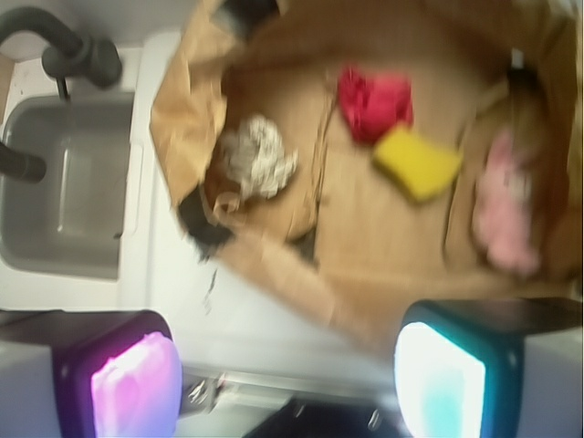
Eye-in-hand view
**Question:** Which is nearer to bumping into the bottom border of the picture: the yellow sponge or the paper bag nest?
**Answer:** the paper bag nest

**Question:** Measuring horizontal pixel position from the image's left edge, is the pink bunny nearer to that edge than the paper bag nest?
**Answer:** no

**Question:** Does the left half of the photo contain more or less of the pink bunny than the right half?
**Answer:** less

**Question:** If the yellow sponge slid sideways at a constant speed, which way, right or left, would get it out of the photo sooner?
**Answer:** right

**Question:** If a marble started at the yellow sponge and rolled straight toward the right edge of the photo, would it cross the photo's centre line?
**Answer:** no

